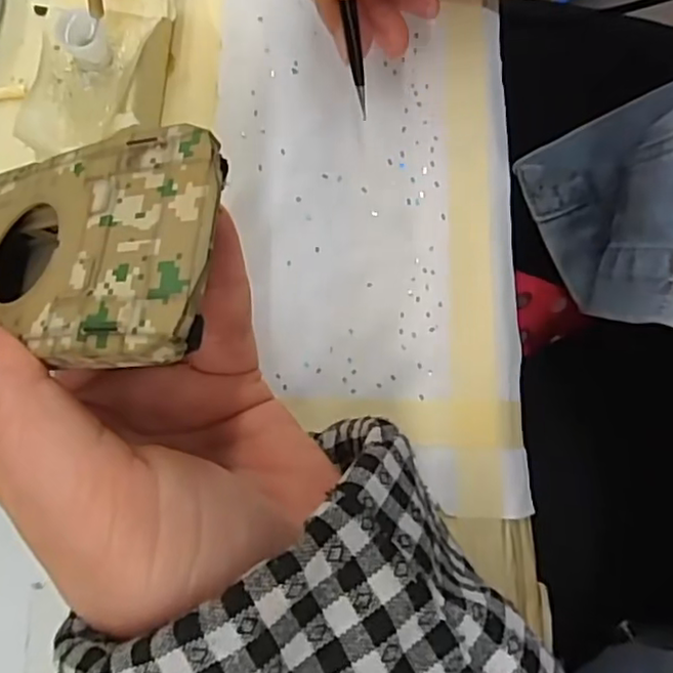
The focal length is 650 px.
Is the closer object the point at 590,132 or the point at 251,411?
the point at 251,411

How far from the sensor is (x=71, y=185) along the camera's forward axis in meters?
0.141

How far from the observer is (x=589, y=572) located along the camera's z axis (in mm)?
487

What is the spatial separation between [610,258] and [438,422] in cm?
16.1

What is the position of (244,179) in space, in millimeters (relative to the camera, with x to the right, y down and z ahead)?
(-34, -58, 229)

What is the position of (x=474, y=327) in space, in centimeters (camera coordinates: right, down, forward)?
(4.7, -0.5, 22.8)

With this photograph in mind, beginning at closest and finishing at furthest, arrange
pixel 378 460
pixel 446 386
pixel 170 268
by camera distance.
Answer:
pixel 170 268 < pixel 378 460 < pixel 446 386

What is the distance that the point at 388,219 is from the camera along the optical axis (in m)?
0.230

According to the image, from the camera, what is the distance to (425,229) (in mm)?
229

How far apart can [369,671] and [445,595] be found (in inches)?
0.83

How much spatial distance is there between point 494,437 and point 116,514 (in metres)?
0.135

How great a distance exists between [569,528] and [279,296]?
1.175ft

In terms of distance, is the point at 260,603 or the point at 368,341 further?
the point at 368,341

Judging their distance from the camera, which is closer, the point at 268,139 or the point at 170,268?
the point at 170,268

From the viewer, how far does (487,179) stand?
23.2cm

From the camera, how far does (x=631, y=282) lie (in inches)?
12.16

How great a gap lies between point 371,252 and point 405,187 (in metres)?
0.027

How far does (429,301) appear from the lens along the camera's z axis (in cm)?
22.7

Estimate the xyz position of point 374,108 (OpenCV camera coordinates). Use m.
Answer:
(0.014, -0.086, 0.233)

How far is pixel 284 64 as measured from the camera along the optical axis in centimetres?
23.4

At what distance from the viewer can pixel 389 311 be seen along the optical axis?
228 millimetres

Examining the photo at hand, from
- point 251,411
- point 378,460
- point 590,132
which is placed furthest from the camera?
point 590,132

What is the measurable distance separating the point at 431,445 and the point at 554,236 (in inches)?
9.26
